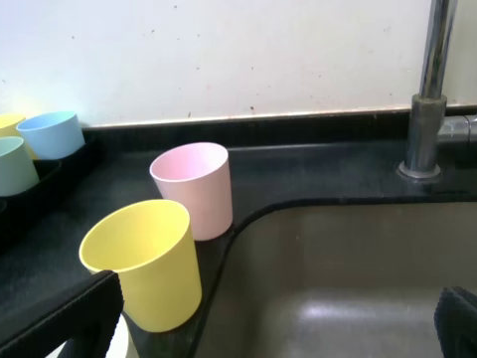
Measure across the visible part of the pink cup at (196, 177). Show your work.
Real size ≈ 10.0 cm
Edge pixels: (180, 146), (225, 231)
Apparent size = sqrt((225 - 180)^2 + (231 - 146)^2) = 96 px
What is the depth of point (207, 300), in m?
0.254
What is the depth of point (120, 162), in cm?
48.7
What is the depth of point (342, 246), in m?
0.330
